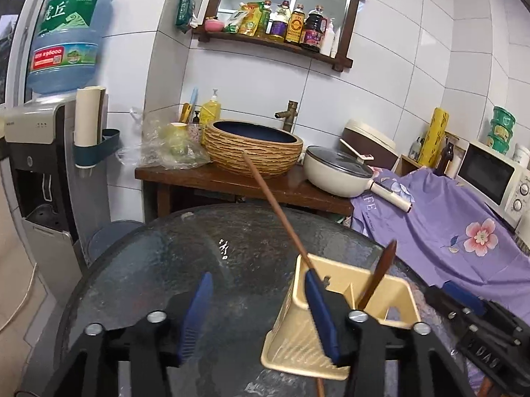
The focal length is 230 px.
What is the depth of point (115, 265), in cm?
33.7
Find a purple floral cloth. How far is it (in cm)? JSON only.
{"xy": [450, 235], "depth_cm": 66.7}
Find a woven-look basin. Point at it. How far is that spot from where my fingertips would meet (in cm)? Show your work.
Where the fingertips would meet: pixel (258, 274), depth ≈ 13.1 cm
Woven-look basin: pixel (274, 149), depth ≈ 70.7 cm
Ahead = object depth - fingertip depth = 70.7 - 13.1 = 57.6 cm
Right of the fingertips ≈ 5.1 cm
Down from the fingertips ≈ -24.6 cm
Distance = sqrt(ahead^2 + right^2 + down^2) = sqrt(57.6^2 + 5.1^2 + (-24.6)^2) = 62.8 cm
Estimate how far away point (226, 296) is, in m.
0.35
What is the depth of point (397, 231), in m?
0.73
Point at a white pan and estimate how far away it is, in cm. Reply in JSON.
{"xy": [335, 172], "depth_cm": 73.2}
